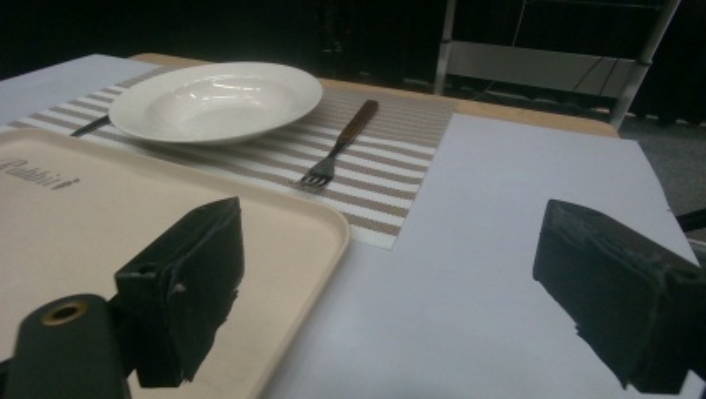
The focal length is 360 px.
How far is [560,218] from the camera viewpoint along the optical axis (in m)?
0.084

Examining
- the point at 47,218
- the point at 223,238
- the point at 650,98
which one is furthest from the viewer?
the point at 650,98

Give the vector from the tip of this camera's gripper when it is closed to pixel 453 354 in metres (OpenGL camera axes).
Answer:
(0.044, -0.074, -0.074)

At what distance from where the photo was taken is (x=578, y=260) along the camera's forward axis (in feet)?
0.258

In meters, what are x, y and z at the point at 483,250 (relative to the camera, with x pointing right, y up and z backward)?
(0.091, -0.035, -0.249)

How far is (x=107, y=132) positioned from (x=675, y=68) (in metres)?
2.261

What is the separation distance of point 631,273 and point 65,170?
1.315ft

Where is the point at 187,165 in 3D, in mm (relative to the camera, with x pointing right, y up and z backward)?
(-153, 31, -334)

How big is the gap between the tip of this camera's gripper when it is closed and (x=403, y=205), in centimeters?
18.0

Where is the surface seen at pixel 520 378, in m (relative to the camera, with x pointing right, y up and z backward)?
(0.082, -0.088, -0.176)

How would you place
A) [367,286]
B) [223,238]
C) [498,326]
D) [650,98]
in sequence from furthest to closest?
[650,98] → [367,286] → [498,326] → [223,238]

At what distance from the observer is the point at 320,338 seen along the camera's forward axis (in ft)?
0.644

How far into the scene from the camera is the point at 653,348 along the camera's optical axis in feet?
0.207

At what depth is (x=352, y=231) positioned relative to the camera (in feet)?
0.867

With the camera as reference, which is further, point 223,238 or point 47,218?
point 47,218

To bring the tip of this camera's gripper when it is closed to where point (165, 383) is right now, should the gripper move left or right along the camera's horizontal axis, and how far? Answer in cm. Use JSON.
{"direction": "left", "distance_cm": 4.3}

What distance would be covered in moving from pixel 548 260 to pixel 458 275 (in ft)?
0.485

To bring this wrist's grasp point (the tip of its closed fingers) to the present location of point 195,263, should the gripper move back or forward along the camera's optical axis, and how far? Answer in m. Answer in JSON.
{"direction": "back", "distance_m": 0.043}

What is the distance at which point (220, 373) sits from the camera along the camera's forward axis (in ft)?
0.582

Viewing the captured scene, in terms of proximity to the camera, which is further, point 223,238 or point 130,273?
point 223,238

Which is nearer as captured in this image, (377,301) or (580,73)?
(377,301)

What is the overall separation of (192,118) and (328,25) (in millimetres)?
1711

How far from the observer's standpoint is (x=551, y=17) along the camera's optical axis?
1.566 m

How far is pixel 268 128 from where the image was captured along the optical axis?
0.319m

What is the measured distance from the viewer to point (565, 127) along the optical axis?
0.445 m

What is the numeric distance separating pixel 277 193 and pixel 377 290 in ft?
0.357

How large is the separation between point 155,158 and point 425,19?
1.698m
